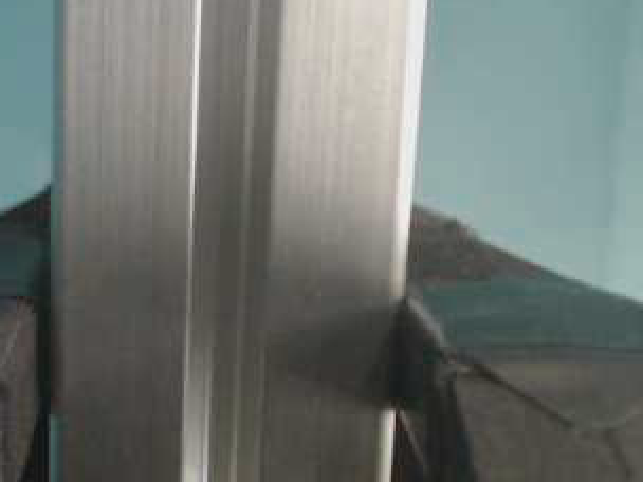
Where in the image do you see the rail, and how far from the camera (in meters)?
(244, 32), 0.109 meters

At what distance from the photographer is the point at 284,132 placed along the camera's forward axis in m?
0.109

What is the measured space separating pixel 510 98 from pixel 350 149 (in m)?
0.357

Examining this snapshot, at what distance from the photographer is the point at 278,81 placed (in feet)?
0.353

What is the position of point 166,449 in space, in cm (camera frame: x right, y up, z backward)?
(-1.3, -1.8, -11.6)

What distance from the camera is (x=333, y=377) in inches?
4.54

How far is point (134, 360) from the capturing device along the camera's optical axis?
11.3 centimetres

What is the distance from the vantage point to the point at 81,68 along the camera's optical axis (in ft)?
0.347

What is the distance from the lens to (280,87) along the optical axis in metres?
0.108

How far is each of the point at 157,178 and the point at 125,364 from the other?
0.053 feet

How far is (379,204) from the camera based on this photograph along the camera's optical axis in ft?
0.367

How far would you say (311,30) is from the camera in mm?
107

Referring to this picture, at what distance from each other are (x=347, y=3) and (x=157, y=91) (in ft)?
0.055

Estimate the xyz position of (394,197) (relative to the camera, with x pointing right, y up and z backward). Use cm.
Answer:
(0.6, 0.4, -11.2)
